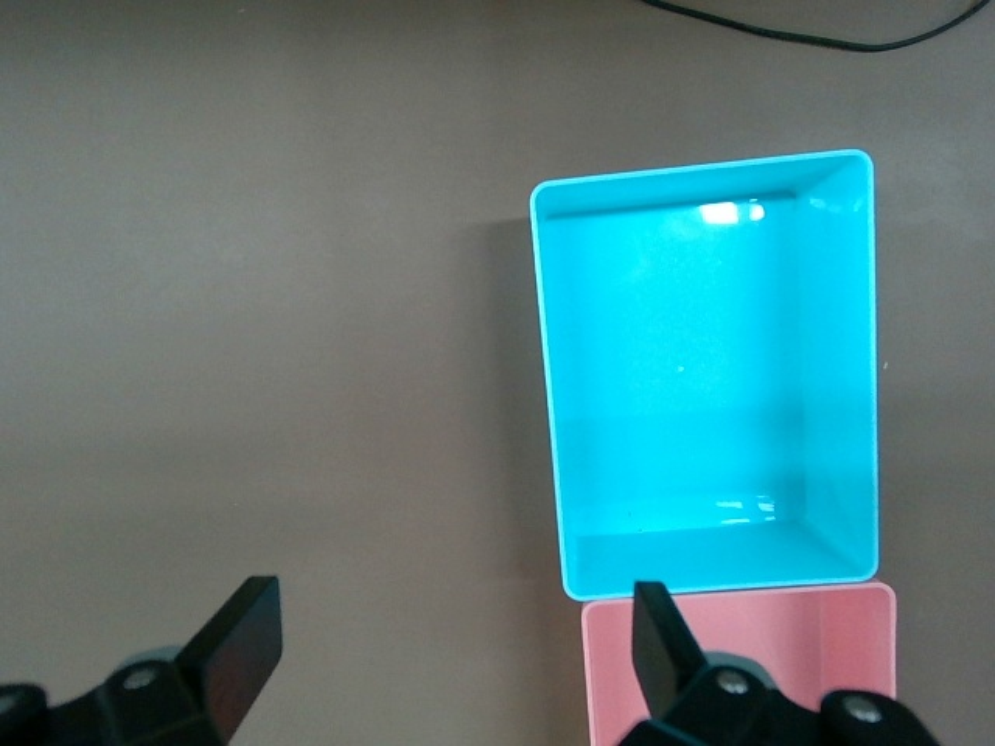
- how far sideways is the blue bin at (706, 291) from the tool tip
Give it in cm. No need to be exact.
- My estimate is 20 cm to the right.
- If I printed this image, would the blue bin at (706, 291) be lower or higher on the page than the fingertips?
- The blue bin at (706, 291) is higher in the image.
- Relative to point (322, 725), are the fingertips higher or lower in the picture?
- In the picture, the fingertips appear higher than point (322, 725).
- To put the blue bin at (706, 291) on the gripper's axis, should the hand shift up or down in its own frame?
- Move up.
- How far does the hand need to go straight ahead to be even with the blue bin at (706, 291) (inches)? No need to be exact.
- 15 in along the approach axis.
